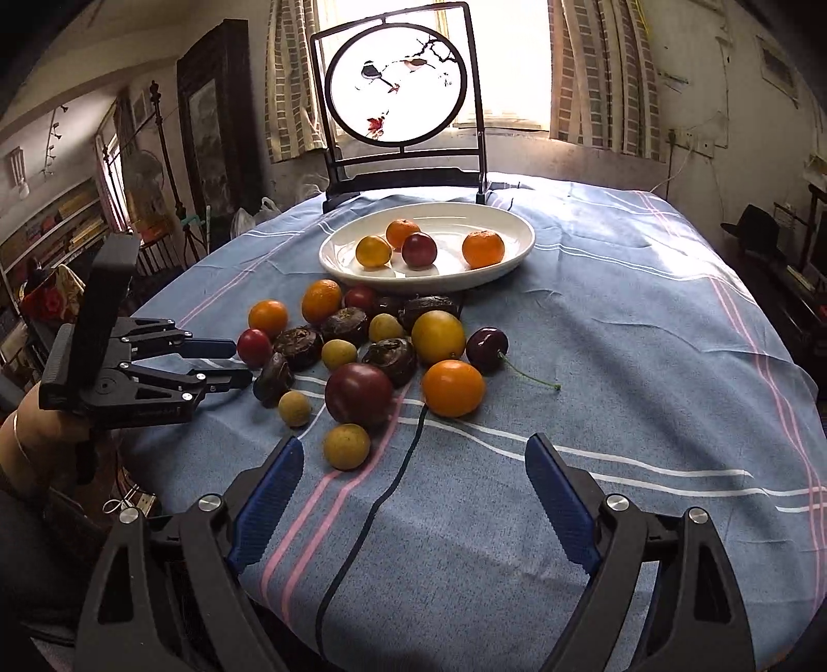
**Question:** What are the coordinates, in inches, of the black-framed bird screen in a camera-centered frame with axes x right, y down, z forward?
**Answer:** (-1.4, -21.6, 18.9)

